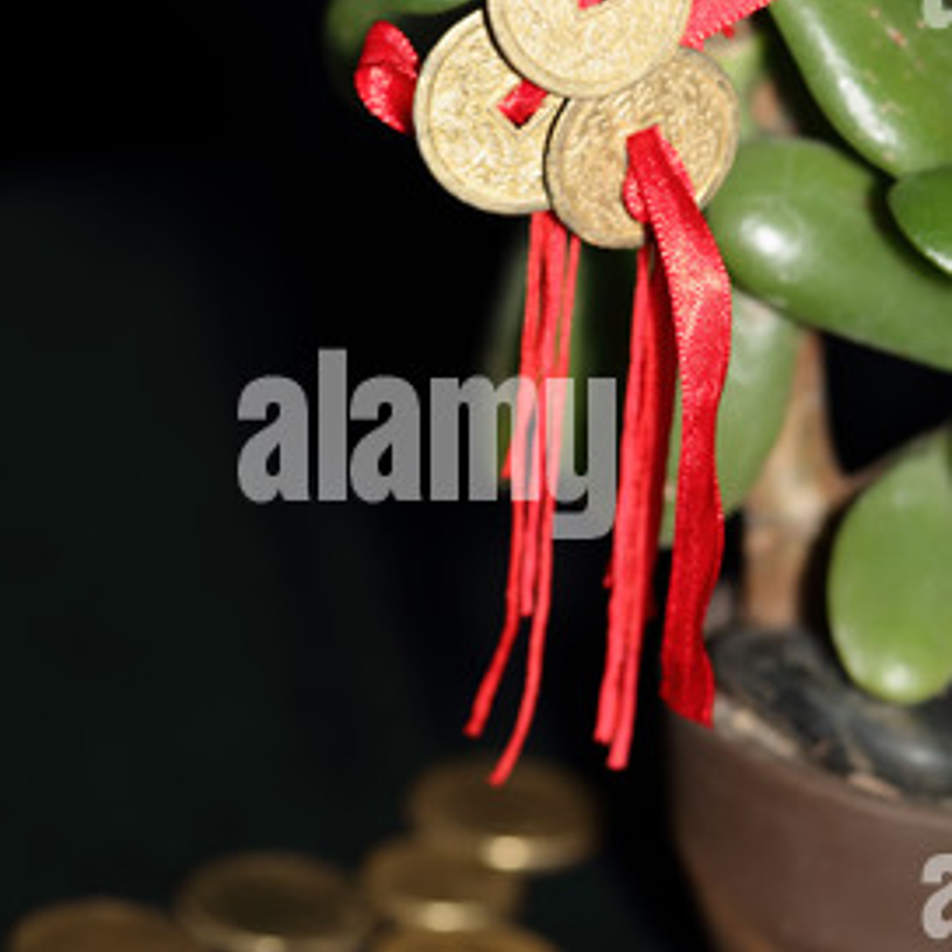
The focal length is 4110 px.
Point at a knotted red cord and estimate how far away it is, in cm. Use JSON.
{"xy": [645, 446], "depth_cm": 49.8}
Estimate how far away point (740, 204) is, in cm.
50.3
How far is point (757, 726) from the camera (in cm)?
53.8
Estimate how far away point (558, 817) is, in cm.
64.3
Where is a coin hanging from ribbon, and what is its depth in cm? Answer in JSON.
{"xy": [481, 124], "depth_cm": 46.8}
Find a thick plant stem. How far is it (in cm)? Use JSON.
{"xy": [792, 505], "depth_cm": 55.2}
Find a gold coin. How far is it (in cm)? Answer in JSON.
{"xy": [607, 26], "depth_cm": 45.9}
